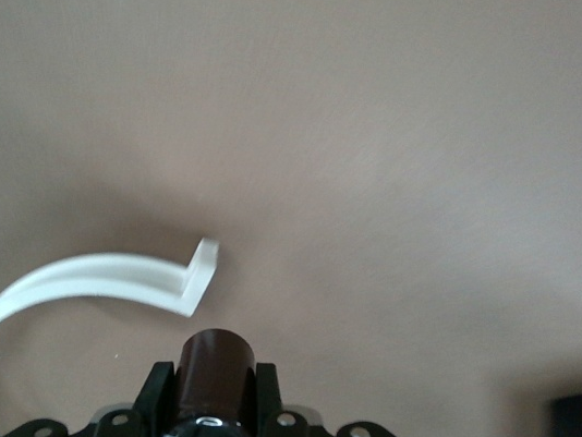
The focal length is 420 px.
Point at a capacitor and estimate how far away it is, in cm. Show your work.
Pixel: (215, 375)
Edge pixels: (174, 399), (255, 417)
Span in the image = sqrt((255 - 174)^2 + (417 - 399)^2) = 83 px
True span ≈ 2.6 cm
Distance from the camera = focal length * true span / span in the image = 420 * 2.6 / 83 = 13.2 cm
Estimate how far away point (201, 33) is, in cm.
15.9
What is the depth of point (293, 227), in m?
0.19
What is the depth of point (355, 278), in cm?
19.5
